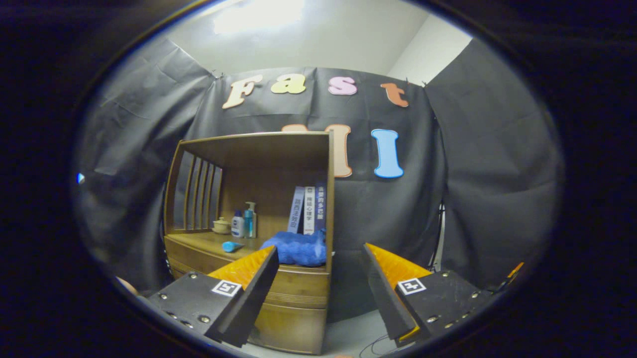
Is the point at <245, 162> nearer the camera than the point at <402, 285> is? Return JSON.
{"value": false}
If I'm looking through this camera, how far away is the point at <298, 227>, in inches? Return JSON.
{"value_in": 21.4}
Find the depth of the point at <253, 234>. I need it in inches. Return JSON.
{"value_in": 25.5}
Work out which of the point at <280, 116> and the point at <416, 278> is closer to the camera. Return JSON.
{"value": "point at <416, 278>"}
What's the depth to the point at <414, 206>, in inches? Return JSON.
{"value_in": 28.8}
